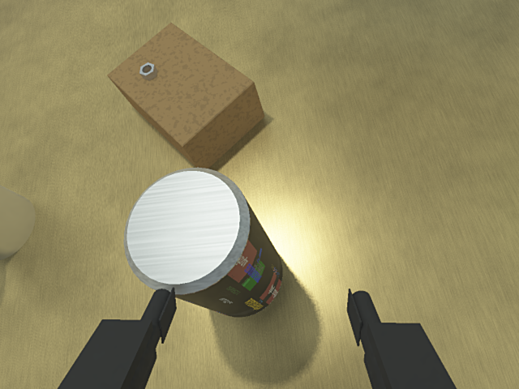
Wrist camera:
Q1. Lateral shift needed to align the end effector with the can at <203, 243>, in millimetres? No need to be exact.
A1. left by 28

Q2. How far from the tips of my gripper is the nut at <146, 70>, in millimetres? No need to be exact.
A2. 248

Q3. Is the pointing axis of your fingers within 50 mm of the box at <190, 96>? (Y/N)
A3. N

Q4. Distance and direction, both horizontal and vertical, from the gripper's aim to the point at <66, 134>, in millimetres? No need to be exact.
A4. left by 212; up by 26

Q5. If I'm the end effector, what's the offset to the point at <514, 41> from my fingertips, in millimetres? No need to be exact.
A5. right by 218; up by 114; forward by 220

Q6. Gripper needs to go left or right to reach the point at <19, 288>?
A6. left

